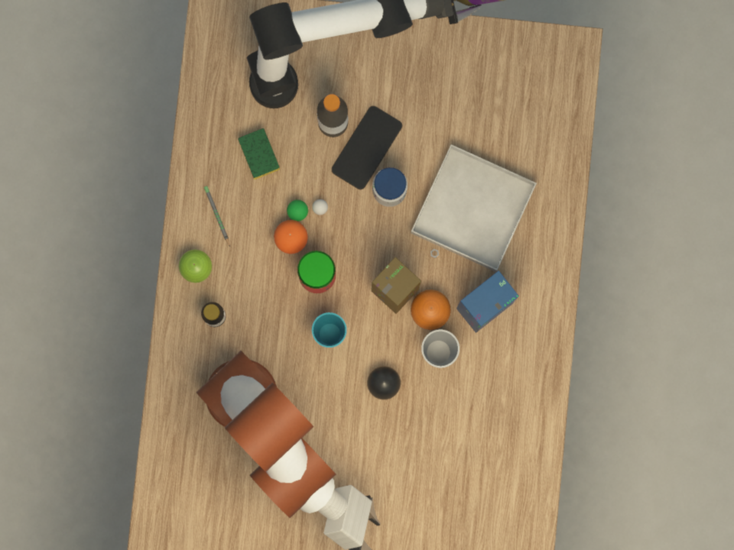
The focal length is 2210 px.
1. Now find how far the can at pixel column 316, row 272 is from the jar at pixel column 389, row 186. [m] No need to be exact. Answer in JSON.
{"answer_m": 0.2}
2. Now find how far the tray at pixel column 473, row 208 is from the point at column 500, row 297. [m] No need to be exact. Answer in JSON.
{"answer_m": 0.3}
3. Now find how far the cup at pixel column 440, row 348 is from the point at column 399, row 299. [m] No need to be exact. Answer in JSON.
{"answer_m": 0.2}
